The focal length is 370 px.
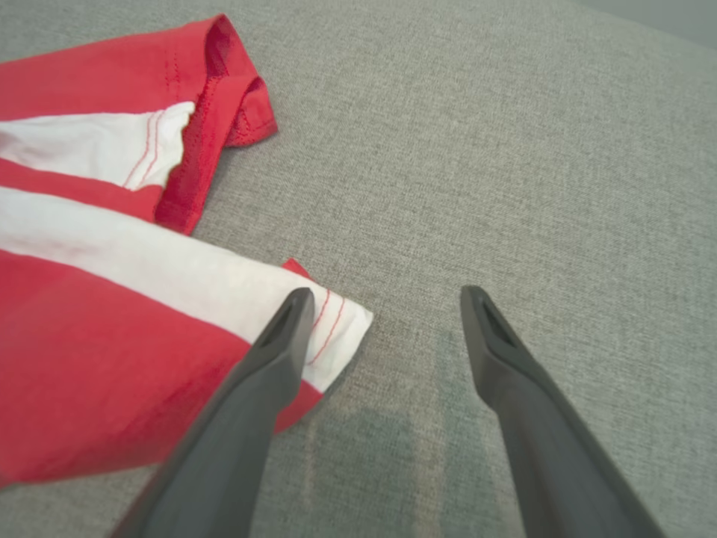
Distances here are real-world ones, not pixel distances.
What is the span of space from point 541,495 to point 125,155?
161 millimetres

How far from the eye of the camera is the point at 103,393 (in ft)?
0.309

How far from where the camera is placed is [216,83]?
156 mm

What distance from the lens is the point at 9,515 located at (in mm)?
118

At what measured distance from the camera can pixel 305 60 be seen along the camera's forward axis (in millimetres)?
185

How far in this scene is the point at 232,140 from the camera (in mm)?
158

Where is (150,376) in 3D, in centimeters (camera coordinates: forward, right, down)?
(9.3, -5.2, 2.7)

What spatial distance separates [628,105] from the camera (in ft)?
0.616

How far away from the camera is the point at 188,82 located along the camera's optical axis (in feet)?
0.505

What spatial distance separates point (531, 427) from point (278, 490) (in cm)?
8.9

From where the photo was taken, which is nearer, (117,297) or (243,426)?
(243,426)

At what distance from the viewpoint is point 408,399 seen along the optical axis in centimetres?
12.9

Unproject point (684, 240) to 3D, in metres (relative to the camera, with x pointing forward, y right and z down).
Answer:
(0.157, 0.147, -0.013)

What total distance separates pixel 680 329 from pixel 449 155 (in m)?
0.120

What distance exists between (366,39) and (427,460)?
0.660 ft

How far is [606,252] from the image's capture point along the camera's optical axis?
152 mm

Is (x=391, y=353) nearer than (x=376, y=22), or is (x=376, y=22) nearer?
(x=391, y=353)

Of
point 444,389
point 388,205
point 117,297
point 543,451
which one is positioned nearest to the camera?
point 543,451

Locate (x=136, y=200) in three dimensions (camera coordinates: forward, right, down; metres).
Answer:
(0.128, -0.076, -0.023)

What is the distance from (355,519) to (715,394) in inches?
5.71

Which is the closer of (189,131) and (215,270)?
(215,270)

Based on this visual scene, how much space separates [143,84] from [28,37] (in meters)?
0.096

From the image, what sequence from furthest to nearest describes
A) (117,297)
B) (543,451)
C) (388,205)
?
(388,205), (117,297), (543,451)
